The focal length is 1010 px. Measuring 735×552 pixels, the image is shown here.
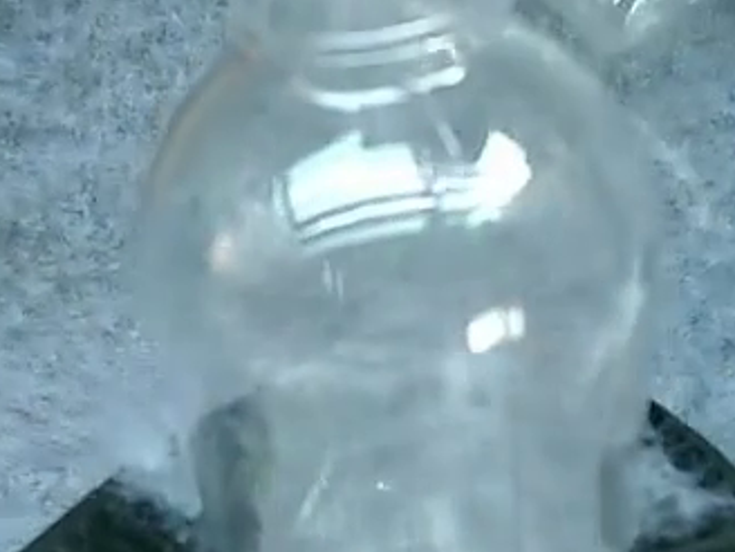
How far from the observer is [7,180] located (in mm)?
234

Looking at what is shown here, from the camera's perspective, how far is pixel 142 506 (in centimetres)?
11.1

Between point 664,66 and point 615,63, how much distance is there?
0.011 meters

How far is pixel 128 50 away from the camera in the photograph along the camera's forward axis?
225mm

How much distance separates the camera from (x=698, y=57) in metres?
0.226

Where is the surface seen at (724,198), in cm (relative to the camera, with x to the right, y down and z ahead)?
(8.1, -1.8, 23.5)

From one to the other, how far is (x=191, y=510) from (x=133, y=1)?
0.141 metres

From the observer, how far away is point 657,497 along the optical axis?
0.352 feet

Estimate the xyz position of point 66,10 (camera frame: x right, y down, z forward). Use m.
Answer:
(-0.067, -0.059, 0.222)

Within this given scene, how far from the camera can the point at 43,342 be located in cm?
24.6

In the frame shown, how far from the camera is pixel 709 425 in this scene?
253 millimetres

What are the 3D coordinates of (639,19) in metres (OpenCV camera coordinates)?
(0.059, -0.055, 0.223)

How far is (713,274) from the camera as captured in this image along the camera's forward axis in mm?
241

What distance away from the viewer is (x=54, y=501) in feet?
0.850
